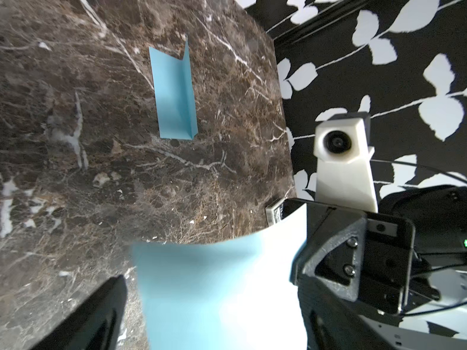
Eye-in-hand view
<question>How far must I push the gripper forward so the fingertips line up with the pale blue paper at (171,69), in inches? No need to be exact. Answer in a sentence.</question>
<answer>The approach depth from the fingertips to the pale blue paper at (171,69) is about 11 in.</answer>
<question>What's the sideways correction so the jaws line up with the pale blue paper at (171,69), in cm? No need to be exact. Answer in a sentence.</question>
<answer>With respect to the gripper tips, the lateral displacement of the pale blue paper at (171,69) is 6 cm to the left.</answer>
